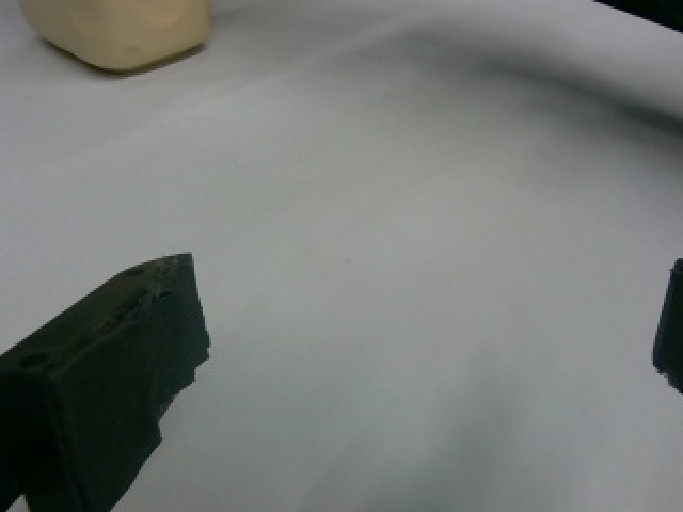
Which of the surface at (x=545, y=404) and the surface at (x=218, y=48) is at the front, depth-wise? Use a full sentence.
For the surface at (x=545, y=404) versus the surface at (x=218, y=48), closer to the camera is the surface at (x=545, y=404).
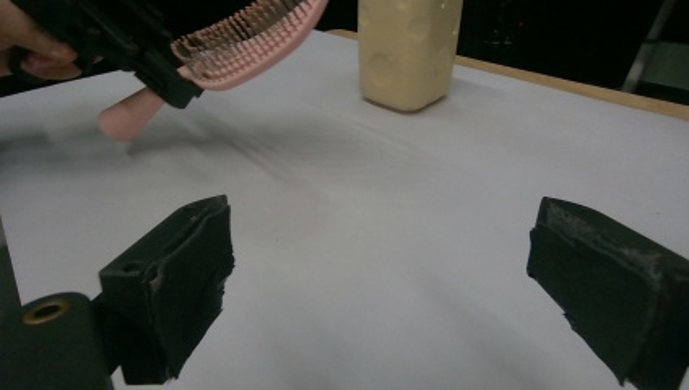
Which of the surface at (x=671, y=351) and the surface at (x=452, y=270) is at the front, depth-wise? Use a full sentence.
For the surface at (x=671, y=351) versus the surface at (x=452, y=270), closer to the camera is the surface at (x=671, y=351).
